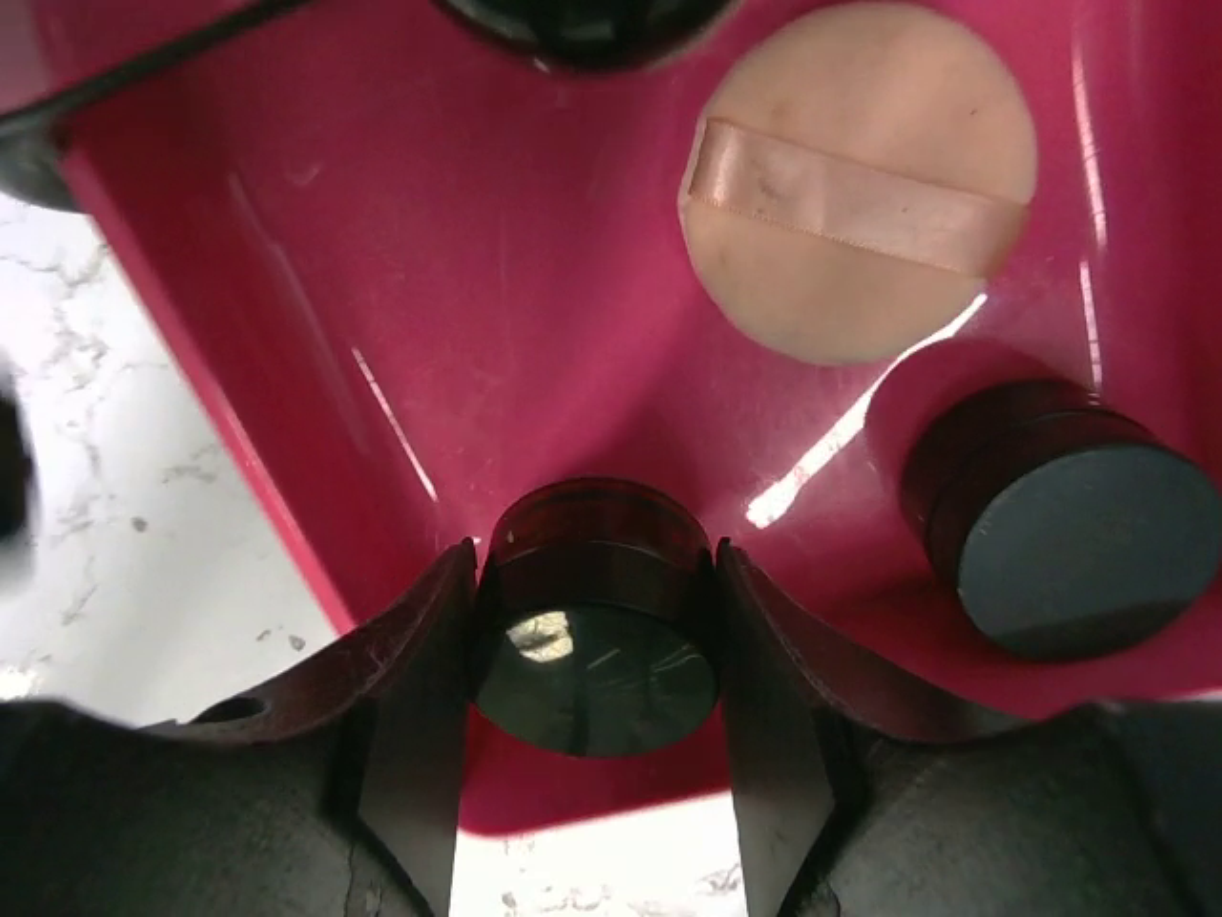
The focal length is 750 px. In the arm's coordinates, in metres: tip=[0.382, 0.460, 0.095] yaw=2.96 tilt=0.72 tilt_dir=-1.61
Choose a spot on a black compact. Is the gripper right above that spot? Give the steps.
Black compact: pixel (594, 669)
Spot straight below the gripper: (597, 564)
Error right in the picture ≈ 0.003 m
Error up in the picture ≈ -0.010 m
Picture right, in the arm's axes = (cos(yaw), sin(yaw)) = (cos(2.96), sin(2.96)) = (-0.984, 0.181)
Picture up, in the arm's axes = (-sin(yaw), cos(yaw)) = (-0.181, -0.984)
Move = error right * picture right + error up * picture up = 0.003 * (-0.984, 0.181) + (-0.010) * (-0.181, -0.984) = (-0.001, 0.010) m
Target = tip + move = (0.382, 0.460) + (-0.001, 0.010) = (0.381, 0.470) m
Distance to move = sqrt((-0.001)^2 + 0.010^2) = 0.010 m
Lined up (within 0.02 m)? 0.010 < 0.02, so yes
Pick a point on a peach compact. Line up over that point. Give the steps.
Peach compact: pixel (860, 182)
Spot straight below the gripper: (597, 564)
Error right in the picture ≈ 0.046 m
Error up in the picture ≈ 0.070 m
Picture right, in the arm's axes = (cos(yaw), sin(yaw)) = (cos(2.96), sin(2.96)) = (-0.984, 0.181)
Picture up, in the arm's axes = (-sin(yaw), cos(yaw)) = (-0.181, -0.984)
Move = error right * picture right + error up * picture up = 0.046 * (-0.984, 0.181) + 0.070 * (-0.181, -0.984) = (-0.058, -0.061) m
Target = tip + move = (0.382, 0.460) + (-0.058, -0.061) = (0.324, 0.399) m
Distance to move = sqrt((-0.058)^2 + (-0.061)^2) = 0.084 m
Lined up before the move (within 0.02 m)? 0.084 >= 0.02, so no
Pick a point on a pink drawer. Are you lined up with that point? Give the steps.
Pink drawer: pixel (382, 287)
Spot straight below the gripper: (597, 564)
Error right in the picture ≈ -0.042 m
Error up in the picture ≈ 0.054 m
Picture right, in the arm's axes = (cos(yaw), sin(yaw)) = (cos(2.96), sin(2.96)) = (-0.984, 0.181)
Picture up, in the arm's axes = (-sin(yaw), cos(yaw)) = (-0.181, -0.984)
Move = error right * picture right + error up * picture up = -0.042 * (-0.984, 0.181) + 0.054 * (-0.181, -0.984) = (0.032, -0.061) m
Target = tip + move = (0.382, 0.460) + (0.032, -0.061) = (0.414, 0.399) m
Distance to move = sqrt(0.032^2 + (-0.061)^2) = 0.069 m
Lined up (within 0.02 m)? 0.069 >= 0.02, so no
